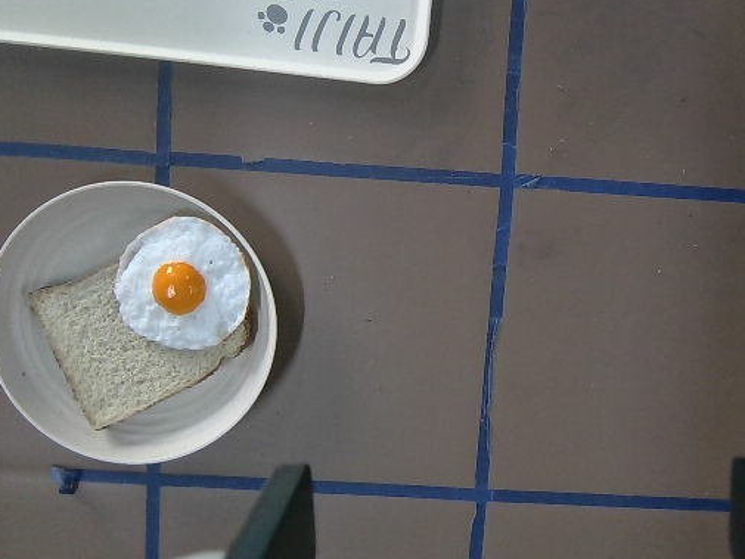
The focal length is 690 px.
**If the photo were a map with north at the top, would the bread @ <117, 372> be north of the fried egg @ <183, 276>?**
no

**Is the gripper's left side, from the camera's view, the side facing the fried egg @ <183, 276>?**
yes

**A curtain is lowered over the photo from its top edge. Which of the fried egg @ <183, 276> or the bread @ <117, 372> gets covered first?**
the fried egg

